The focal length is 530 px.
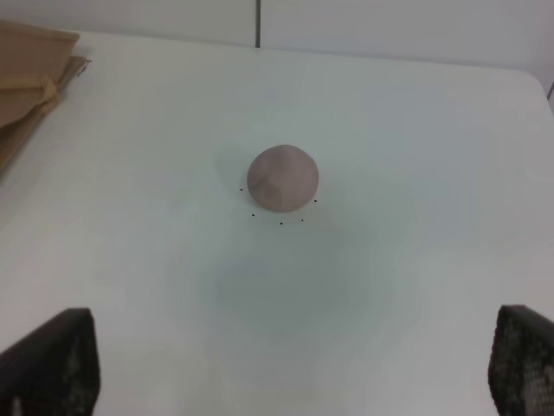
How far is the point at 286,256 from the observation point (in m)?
0.476

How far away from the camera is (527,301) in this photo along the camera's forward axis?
0.452 m

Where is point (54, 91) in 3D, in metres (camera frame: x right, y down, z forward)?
(-0.256, -0.134, 0.608)

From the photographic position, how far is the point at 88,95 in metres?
0.629

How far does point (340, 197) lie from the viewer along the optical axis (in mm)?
528

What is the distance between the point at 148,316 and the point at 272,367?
0.362ft

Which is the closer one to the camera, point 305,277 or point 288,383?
point 288,383

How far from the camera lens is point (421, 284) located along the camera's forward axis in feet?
1.510

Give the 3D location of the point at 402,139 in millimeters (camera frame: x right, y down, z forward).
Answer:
(137, -78, 590)

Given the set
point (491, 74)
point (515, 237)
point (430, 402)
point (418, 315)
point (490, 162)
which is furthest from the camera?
point (491, 74)

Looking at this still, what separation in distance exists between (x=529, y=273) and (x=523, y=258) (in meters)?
0.016

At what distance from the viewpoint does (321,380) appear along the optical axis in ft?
1.311

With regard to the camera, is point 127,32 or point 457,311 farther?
point 127,32

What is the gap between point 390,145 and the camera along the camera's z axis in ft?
1.911

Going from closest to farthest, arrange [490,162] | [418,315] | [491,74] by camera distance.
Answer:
1. [418,315]
2. [490,162]
3. [491,74]

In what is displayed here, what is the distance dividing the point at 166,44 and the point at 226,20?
8.7 centimetres

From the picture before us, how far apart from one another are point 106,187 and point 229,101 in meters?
0.184

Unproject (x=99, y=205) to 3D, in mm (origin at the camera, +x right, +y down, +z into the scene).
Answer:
(-174, -3, 513)

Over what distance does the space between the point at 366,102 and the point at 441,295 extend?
273mm

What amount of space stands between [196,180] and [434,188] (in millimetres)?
243

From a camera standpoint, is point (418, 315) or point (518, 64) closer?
point (418, 315)

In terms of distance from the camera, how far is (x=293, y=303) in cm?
44.4

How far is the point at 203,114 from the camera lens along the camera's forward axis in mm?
611
